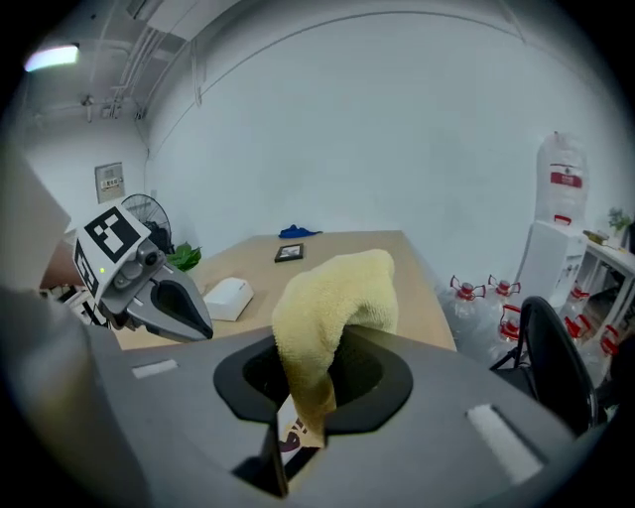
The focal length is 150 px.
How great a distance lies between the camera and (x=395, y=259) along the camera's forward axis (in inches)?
18.18

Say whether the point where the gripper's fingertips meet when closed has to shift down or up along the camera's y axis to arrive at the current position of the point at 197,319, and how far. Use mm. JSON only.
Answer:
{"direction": "down", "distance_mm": 33}

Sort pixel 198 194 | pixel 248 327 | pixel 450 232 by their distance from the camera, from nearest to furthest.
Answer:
1. pixel 248 327
2. pixel 450 232
3. pixel 198 194

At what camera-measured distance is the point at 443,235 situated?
2.126 ft

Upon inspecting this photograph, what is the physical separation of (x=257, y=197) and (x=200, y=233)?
84.0 centimetres

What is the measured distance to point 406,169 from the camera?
24.02 inches

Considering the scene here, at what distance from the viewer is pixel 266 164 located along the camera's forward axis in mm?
832

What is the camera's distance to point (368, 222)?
77.5 cm

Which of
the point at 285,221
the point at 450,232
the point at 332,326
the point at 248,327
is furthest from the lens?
the point at 285,221

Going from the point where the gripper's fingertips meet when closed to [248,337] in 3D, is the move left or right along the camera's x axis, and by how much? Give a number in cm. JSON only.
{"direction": "left", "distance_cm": 3.0}

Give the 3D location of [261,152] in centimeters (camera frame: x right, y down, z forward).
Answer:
(-34.6, -61.5, 81.2)

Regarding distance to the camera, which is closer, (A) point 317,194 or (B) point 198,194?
(A) point 317,194

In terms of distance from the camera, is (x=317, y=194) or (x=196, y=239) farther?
(x=196, y=239)

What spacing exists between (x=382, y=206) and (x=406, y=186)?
0.158 metres

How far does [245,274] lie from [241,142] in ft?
2.977

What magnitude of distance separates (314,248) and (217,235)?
102.9 centimetres

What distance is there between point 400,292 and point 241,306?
14.68 inches

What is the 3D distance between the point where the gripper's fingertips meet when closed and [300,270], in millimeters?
386

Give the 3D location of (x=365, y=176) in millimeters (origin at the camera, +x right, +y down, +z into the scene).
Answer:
(246, -375, 692)

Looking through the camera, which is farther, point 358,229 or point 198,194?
point 198,194

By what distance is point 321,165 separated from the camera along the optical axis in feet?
2.433

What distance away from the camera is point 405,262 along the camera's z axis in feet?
1.424

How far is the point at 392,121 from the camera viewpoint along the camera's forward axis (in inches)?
21.31

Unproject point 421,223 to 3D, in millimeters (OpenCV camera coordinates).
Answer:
(536, -137, 676)

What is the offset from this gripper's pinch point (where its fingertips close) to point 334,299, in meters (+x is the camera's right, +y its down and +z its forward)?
(0.016, -0.028, -0.031)

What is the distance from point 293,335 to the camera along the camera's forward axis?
64mm

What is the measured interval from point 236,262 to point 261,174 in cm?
59.2
